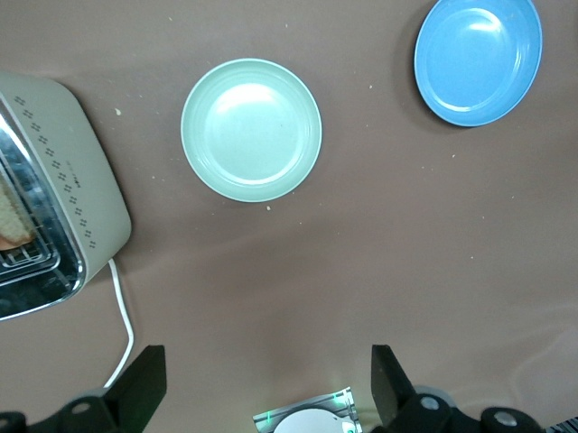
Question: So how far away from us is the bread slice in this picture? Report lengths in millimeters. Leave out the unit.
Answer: 328

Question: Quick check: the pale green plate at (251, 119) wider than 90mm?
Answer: Yes.

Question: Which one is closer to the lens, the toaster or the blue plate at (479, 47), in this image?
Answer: toaster

